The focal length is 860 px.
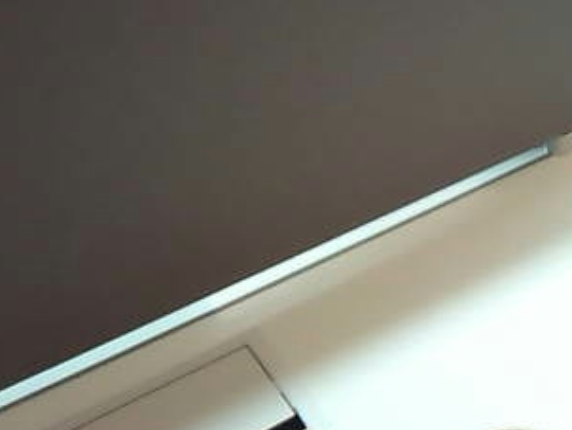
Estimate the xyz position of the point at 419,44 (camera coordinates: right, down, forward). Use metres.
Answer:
(0.089, -0.116, 0.573)

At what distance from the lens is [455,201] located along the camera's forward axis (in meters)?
0.678

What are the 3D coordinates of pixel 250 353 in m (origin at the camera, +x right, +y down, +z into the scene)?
(-0.022, 0.091, 0.581)

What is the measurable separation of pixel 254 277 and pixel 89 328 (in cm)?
12.7

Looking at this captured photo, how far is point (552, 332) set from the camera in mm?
535

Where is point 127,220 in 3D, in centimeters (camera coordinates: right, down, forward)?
(-9.4, 0.3, 54.4)

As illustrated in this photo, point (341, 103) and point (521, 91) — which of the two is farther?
point (521, 91)

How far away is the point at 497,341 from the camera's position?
53.9 cm

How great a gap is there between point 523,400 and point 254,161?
0.735ft

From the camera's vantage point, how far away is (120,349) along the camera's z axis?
61.3cm

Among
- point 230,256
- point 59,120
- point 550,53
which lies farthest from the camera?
point 550,53

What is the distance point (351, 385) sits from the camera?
53.8 centimetres

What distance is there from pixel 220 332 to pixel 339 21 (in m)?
0.226

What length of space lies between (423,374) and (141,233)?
0.194 metres

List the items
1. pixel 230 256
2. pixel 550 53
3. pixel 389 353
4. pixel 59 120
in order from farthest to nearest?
1. pixel 550 53
2. pixel 230 256
3. pixel 389 353
4. pixel 59 120

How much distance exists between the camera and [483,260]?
23.97 inches

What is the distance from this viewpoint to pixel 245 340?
0.593 meters

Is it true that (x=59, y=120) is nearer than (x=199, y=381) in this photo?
Yes

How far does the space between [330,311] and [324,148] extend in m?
0.113

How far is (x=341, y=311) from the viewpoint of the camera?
59.6cm

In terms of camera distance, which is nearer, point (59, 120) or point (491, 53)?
point (59, 120)

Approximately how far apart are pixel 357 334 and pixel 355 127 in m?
0.139

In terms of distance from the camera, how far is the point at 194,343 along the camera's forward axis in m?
0.602
